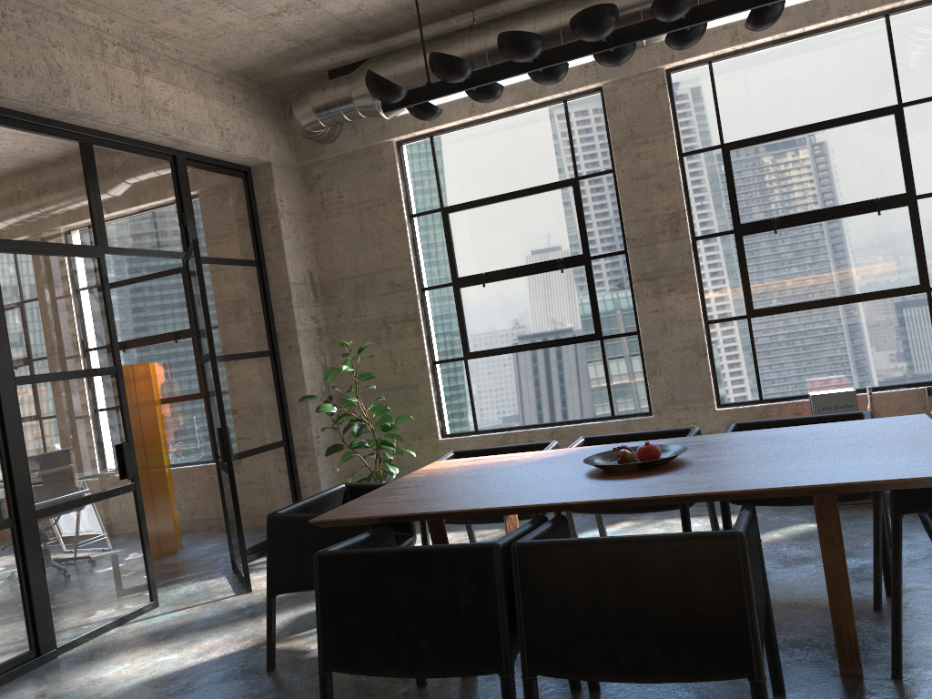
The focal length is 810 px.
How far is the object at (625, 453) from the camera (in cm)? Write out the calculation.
Opposite edges: (614, 456), (637, 456)
True size ≈ 9.9 cm
Size in the image = 637 − 614 = 23 px
Depth = focal length × true size ÷ size in the image = 810 × 9.9 ÷ 23 = 348.7 cm
